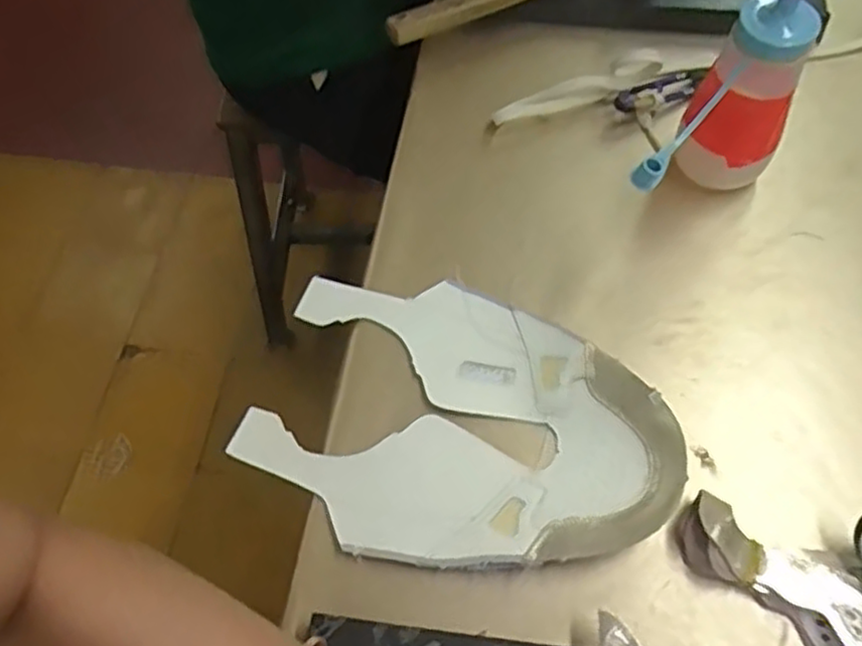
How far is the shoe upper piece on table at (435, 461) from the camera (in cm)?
43.1
